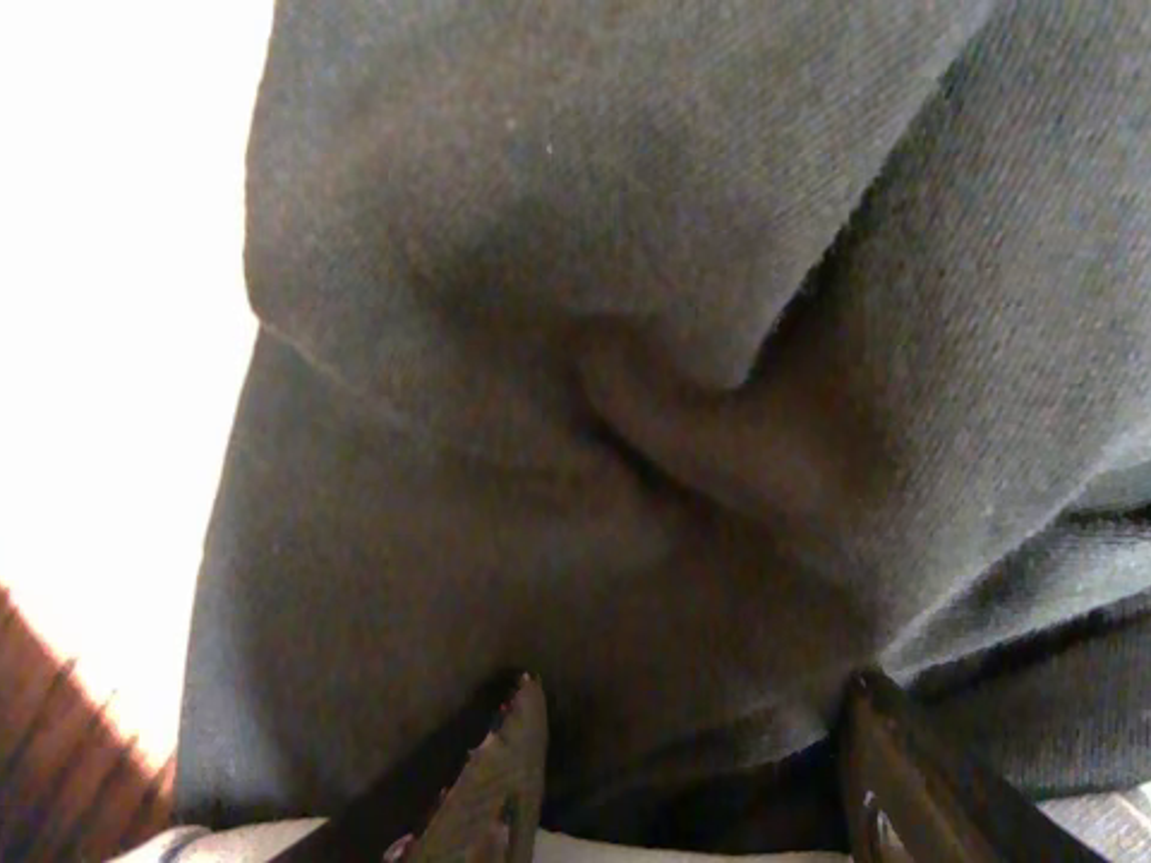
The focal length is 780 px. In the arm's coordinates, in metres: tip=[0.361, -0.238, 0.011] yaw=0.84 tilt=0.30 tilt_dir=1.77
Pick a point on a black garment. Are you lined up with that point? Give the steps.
Black garment: pixel (852, 334)
Where the gripper would land: (687, 713)
Gap right in the picture ≈ 0.017 m
Gap up in the picture ≈ 0.046 m
Picture right, in the arm's axes = (cos(yaw), sin(yaw)) = (cos(0.84), sin(0.84)) = (0.667, 0.745)
Picture up, in the arm's axes = (-sin(yaw), cos(yaw)) = (-0.745, 0.667)
Move = gap right · picture right + gap up · picture up = 0.017 · (0.667, 0.745) + 0.046 · (-0.745, 0.667) = (-0.023, 0.043) m
Target = tip + move = (0.361, -0.238) + (-0.023, 0.043) = (0.338, -0.195) m
Length of the move = √((-0.023)² + 0.043²) = 0.049 m
Lined up (within 0.02 m)? 0.049 ≥ 0.02, so no
